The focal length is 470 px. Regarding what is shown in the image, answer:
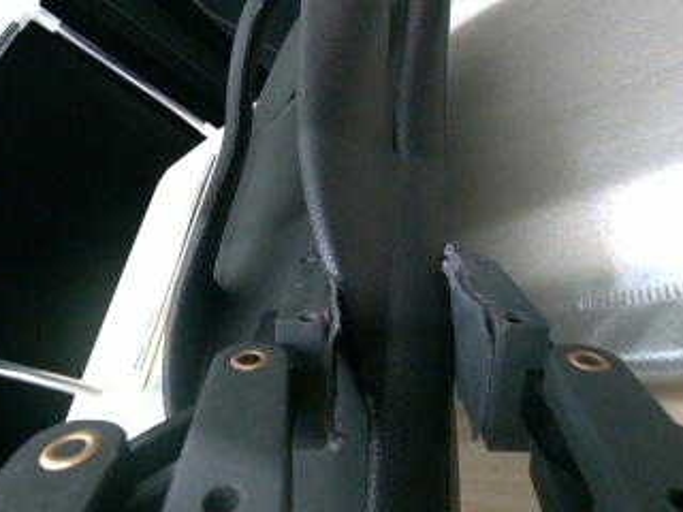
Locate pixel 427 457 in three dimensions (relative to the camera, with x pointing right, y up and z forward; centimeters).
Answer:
(1.6, -3.7, 8.4)

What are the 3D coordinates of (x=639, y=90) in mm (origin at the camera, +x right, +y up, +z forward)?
(104, 58, 159)

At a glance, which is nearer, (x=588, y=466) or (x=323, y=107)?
(x=588, y=466)

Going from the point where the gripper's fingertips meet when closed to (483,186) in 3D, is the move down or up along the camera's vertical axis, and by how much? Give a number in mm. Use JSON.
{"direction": "up", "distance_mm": 35}

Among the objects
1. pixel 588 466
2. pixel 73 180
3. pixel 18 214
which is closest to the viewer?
pixel 588 466

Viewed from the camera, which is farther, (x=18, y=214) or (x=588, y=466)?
(x=18, y=214)

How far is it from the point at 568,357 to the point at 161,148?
1552 millimetres

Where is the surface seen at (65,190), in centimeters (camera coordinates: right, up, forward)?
(-71.8, 17.0, 121.2)

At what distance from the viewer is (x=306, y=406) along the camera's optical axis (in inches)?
2.97

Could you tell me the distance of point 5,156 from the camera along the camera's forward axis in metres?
1.141

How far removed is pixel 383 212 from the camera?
10.0 centimetres

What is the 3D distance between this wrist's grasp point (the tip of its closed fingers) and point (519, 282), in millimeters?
71

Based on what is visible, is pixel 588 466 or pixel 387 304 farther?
pixel 387 304

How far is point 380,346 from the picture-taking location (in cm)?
8.9

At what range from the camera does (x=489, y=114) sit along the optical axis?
20.8 centimetres

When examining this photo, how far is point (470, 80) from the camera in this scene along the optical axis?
0.229m

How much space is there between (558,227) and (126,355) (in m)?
0.384

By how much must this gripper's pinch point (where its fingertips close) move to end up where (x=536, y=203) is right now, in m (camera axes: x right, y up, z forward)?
(0.061, 0.026, 0.057)

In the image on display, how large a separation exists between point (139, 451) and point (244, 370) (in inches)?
0.67

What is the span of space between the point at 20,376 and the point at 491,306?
0.337m

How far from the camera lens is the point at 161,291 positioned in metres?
0.420

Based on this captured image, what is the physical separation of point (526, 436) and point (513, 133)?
0.489ft

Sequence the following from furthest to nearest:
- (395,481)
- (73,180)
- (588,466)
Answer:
(73,180) > (395,481) > (588,466)

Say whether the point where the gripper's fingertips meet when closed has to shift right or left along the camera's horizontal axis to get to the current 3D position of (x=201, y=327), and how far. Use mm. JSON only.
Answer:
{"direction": "left", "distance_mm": 65}

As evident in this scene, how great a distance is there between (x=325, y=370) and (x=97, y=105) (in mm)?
1528

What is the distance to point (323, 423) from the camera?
7.6cm

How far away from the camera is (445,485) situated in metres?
0.084
